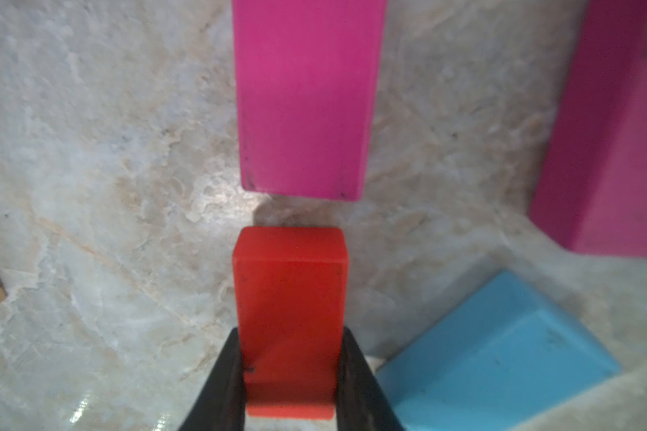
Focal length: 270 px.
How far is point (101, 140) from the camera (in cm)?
8.4
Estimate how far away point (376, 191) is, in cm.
7.6
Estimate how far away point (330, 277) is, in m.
0.070
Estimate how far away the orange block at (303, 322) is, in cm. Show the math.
True size ≈ 2.9 cm
Edge pixels: (239, 322), (342, 323)
Size in pixels = √((342 − 239)² + (323 − 322)²) = 103 px
Distance from the camera = focal length × true size ÷ size in pixels = 270 × 2.9 ÷ 103 = 7.6 cm
